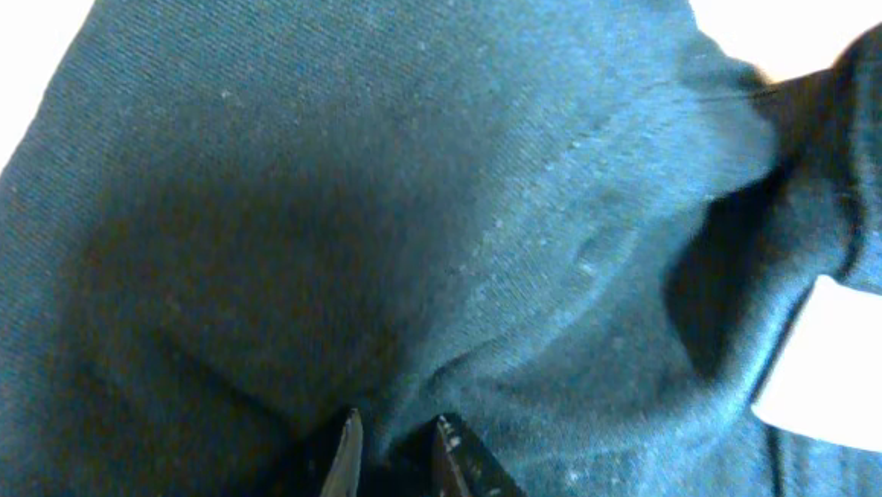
Relative to the small white tag located at (818, 400), is the camera's pointing error a leftward one? Answer: yes
If you guide a person facing the camera toward the small white tag located at (818, 400) by clock directions, with 12 straight ahead, is it closer to 3 o'clock or 9 o'clock? Answer: 9 o'clock
